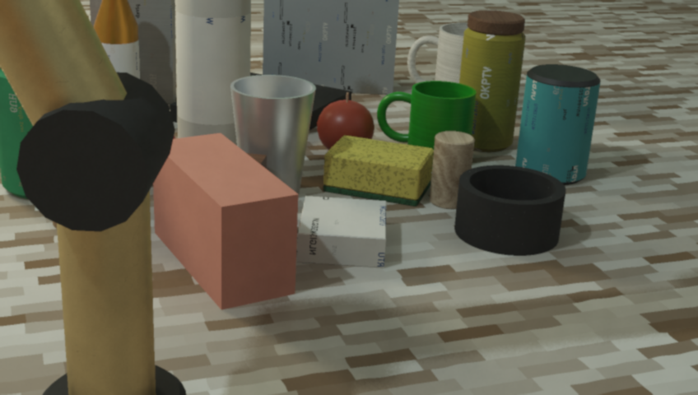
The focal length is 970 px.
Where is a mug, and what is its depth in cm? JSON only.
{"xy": [431, 111], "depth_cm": 100.1}
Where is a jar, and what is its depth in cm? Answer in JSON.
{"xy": [493, 75], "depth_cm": 104.2}
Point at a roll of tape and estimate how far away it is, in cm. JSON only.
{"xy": [507, 216], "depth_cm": 82.7}
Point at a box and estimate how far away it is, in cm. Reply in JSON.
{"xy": [342, 232], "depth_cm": 80.1}
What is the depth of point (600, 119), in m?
1.217
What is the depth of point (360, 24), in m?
1.234
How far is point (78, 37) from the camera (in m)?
0.468
